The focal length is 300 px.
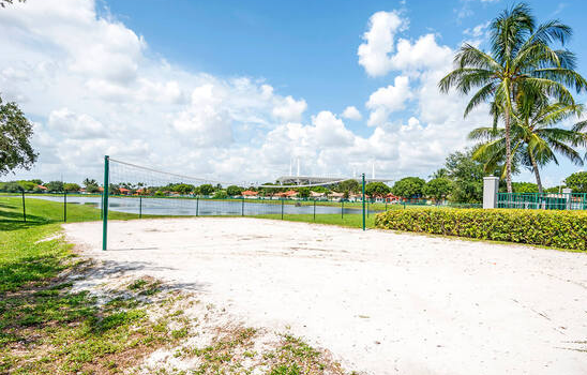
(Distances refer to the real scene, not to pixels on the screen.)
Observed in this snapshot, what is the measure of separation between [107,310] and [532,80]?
1908 cm

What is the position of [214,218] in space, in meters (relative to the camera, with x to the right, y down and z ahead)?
(-5.59, 2.23, 22.03)

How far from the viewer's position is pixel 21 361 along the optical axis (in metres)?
3.16

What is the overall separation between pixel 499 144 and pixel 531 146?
2769 mm

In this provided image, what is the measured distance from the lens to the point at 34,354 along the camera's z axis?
3.30 metres

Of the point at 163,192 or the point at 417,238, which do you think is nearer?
the point at 417,238

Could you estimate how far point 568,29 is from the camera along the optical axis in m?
14.2

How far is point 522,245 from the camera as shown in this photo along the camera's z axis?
32.4ft

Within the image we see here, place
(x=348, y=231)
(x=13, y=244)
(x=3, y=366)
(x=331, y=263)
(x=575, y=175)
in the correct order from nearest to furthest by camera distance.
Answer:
(x=3, y=366) < (x=331, y=263) < (x=13, y=244) < (x=348, y=231) < (x=575, y=175)

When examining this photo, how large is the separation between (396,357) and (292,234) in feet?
32.9

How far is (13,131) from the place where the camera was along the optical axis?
17.5 m

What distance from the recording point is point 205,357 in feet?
10.4

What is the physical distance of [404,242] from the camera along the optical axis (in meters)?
10.6

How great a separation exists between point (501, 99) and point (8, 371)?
18844mm

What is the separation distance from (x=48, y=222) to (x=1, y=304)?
15.4m

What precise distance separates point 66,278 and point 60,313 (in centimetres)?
209

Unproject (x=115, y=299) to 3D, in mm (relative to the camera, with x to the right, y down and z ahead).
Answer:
(-2749, 1743, 4803)

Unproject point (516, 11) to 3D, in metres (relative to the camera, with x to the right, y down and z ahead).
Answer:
(11.47, -9.00, 15.14)

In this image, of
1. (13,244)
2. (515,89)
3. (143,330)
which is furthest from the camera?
(515,89)

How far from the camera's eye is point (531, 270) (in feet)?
21.7

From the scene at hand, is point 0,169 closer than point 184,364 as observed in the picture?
No

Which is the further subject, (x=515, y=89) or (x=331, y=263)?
(x=515, y=89)

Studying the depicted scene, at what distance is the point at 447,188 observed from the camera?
66.8m
